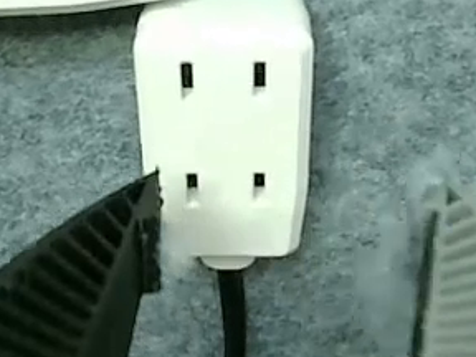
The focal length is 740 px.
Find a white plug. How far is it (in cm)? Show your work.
Location: (222, 57)
Opposite edges: (141, 129), (309, 129)
Span in the image = 309 − 141 = 168 px
Real span ≈ 3.0 cm
Distance from the camera = focal length × real span / span in the image = 740 × 3.0 / 168 = 13.2 cm
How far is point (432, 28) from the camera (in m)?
0.141
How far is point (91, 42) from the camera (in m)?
0.143
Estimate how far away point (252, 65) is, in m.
0.125
